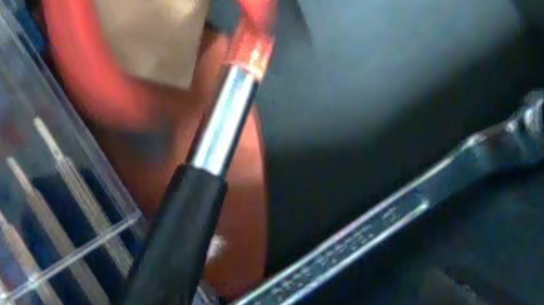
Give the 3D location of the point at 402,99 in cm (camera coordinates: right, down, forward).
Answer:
(3.5, -1.5, 17.4)

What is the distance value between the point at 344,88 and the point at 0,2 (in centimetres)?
9.4

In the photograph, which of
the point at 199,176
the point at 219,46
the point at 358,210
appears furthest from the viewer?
the point at 358,210

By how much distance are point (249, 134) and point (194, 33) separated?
0.103 feet

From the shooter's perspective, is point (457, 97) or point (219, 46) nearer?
point (219, 46)

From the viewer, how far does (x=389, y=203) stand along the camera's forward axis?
0.162 m

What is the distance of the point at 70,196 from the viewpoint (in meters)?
0.132

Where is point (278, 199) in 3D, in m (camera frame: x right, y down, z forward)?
(0.001, 0.013, 0.168)

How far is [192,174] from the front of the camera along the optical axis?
0.122 m

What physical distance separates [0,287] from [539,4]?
0.158 meters

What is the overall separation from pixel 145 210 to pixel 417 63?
88mm

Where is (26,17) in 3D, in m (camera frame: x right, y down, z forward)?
(-0.057, -0.031, 0.129)

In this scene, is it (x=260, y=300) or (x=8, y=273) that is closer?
(x=8, y=273)

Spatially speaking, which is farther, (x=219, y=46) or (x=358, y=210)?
(x=358, y=210)

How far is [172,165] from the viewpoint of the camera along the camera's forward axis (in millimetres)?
143

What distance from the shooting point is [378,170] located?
0.174 metres

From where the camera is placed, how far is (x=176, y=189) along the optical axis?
4.78 inches

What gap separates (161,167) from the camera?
0.142 meters

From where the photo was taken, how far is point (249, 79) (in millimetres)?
129

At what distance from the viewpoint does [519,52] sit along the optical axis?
0.182 meters

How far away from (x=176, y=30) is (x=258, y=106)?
3.7 cm

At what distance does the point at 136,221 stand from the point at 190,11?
0.051 metres

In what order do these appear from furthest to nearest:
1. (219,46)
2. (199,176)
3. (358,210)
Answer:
(358,210)
(219,46)
(199,176)
